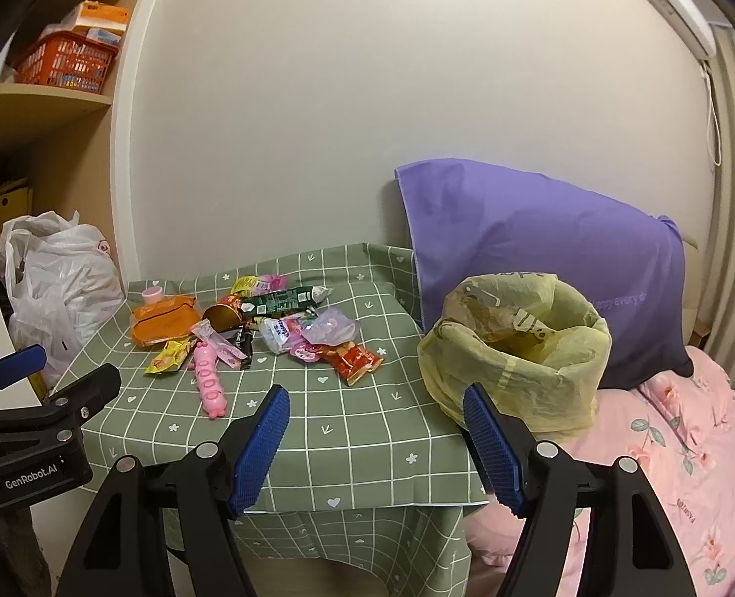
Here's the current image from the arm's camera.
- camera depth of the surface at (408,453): 31.2 cm
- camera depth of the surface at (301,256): 59.0 cm
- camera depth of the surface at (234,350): 43.4 cm
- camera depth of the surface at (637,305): 59.3 cm
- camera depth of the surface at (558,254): 53.8 cm
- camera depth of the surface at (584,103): 54.6 cm
